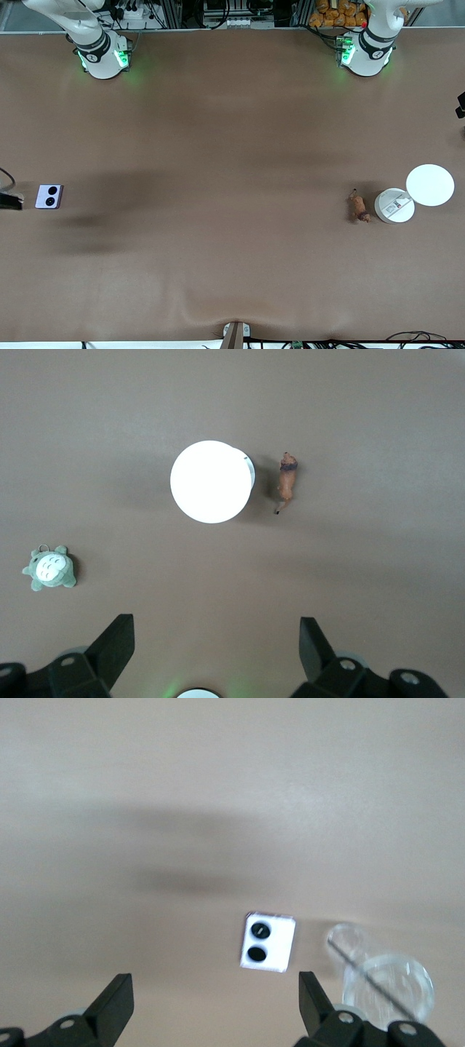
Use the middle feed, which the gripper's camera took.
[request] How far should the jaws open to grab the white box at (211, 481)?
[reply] I'd estimate 11.5cm.
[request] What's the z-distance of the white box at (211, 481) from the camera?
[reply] 39.6cm or so.
